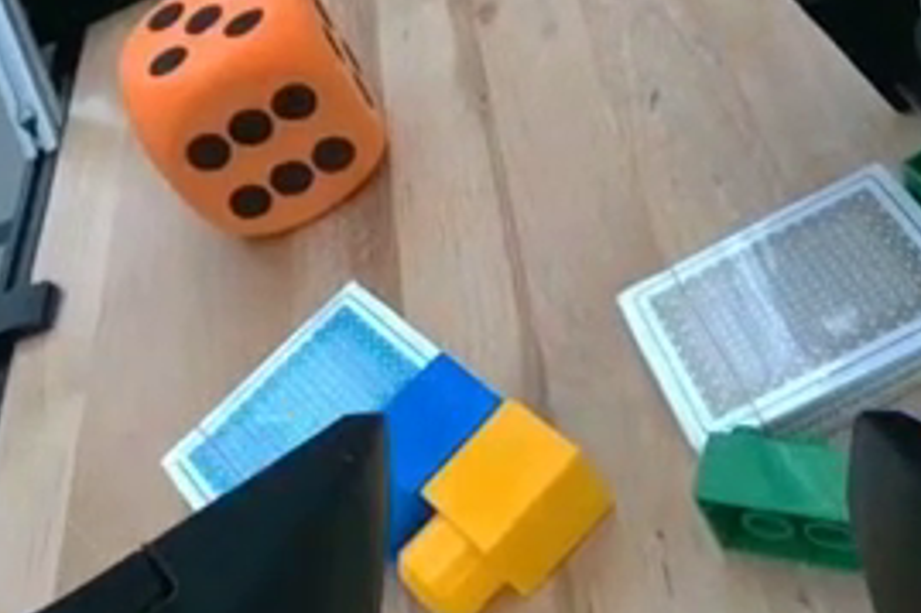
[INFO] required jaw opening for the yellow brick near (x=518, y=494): 4.1 cm
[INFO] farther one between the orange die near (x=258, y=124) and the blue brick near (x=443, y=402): the orange die
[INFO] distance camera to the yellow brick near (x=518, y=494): 29.6 cm
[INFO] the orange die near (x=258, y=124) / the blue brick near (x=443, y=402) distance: 14.8 cm
